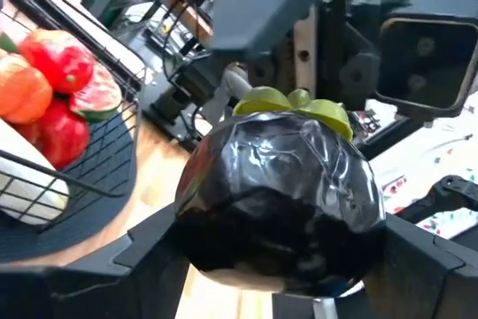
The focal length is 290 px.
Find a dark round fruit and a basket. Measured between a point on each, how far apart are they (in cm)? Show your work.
Dark round fruit: at (278, 229), depth ≈ 7.1 cm
Basket: at (99, 177), depth ≈ 40.8 cm
Difference across the image ≈ 22.2 cm
Depth difference = 40.8 - 7.1 = 33.7 cm
Straight-line distance = √(difference across the image² + depth difference²) = √(22.2² + 33.7²) = 40.4 cm
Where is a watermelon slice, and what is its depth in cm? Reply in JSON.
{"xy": [95, 102], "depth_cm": 34.2}
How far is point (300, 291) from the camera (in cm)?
8.1
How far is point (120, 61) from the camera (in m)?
0.601
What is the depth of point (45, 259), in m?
0.299
